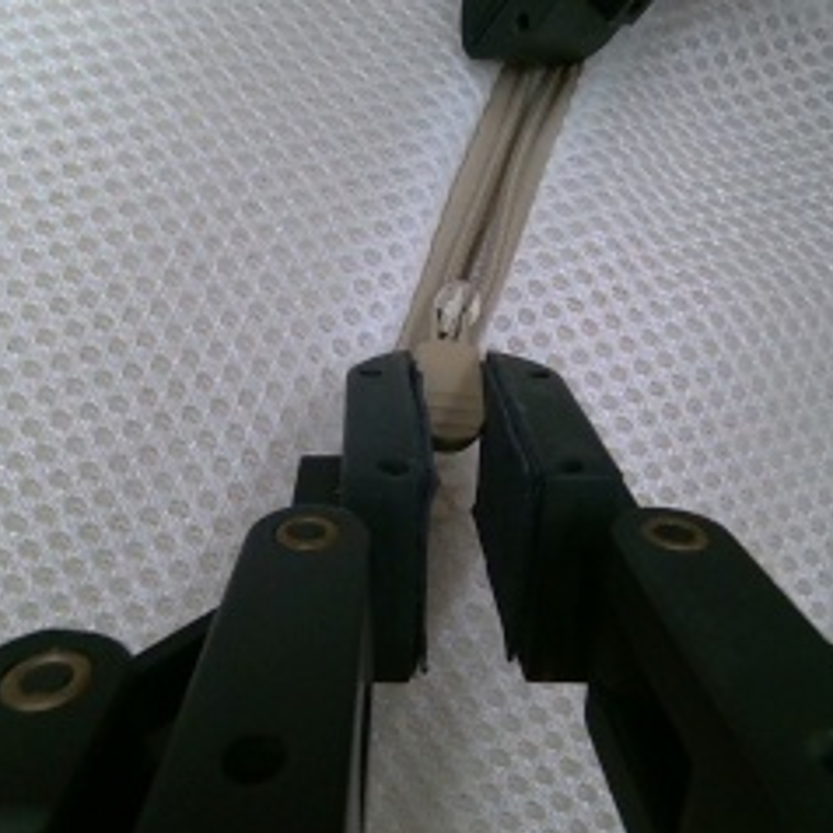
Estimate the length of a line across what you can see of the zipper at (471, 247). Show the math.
True span ≈ 1.4 cm
Edges: (434, 237), (512, 258)
Apparent span = √((512 - 434)² + (258 - 237)²) = 81 px
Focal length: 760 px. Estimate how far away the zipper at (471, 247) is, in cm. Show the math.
Distance from the camera = focal length · true span / apparent span = 760 · 1.4 / 81 = 13.1 cm
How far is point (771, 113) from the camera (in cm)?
14.7
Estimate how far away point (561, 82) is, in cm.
14.2
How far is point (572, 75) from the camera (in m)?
0.14
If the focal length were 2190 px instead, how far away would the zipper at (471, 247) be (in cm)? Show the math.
Distance from the camera = focal length · true span / apparent span = 2190 · 1.4 / 81 = 37.9 cm
